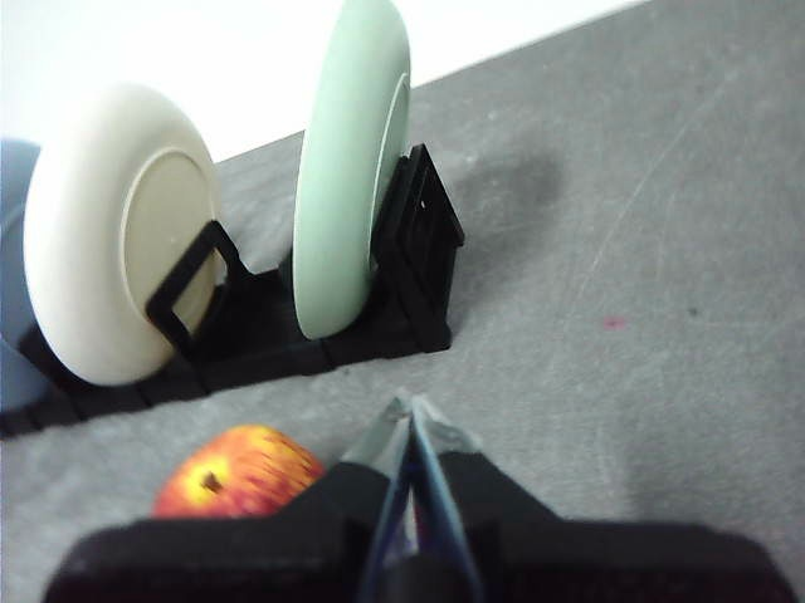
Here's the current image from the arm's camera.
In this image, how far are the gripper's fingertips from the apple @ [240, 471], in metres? 0.126 metres
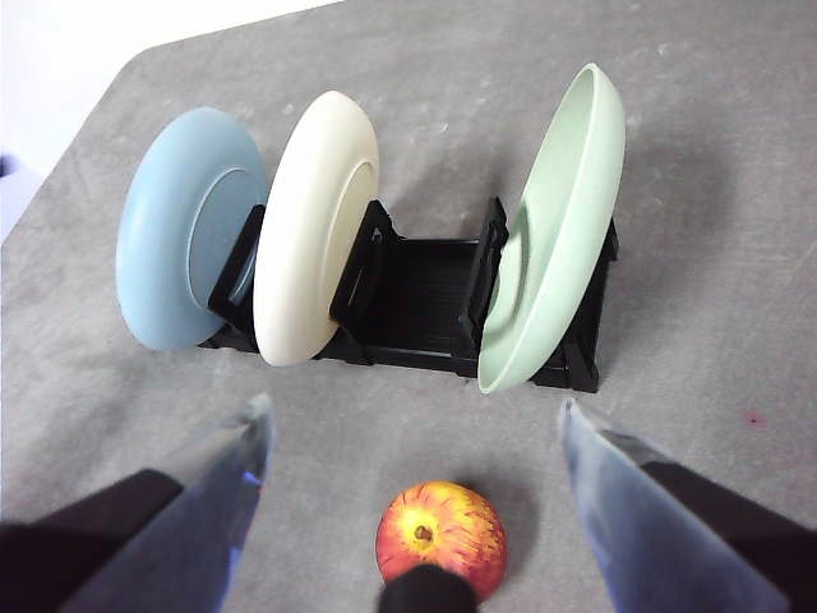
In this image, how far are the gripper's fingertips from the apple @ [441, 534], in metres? 0.208 metres
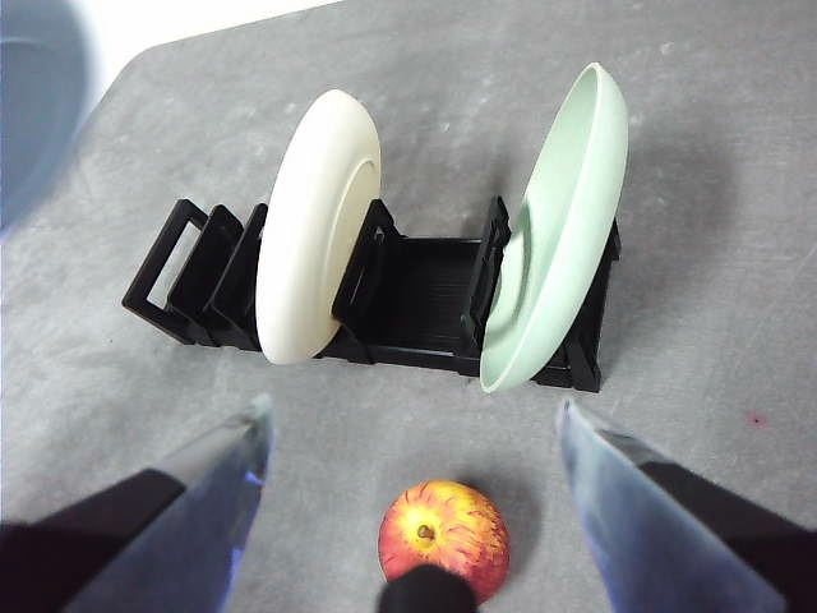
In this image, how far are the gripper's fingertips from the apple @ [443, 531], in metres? 0.208 metres
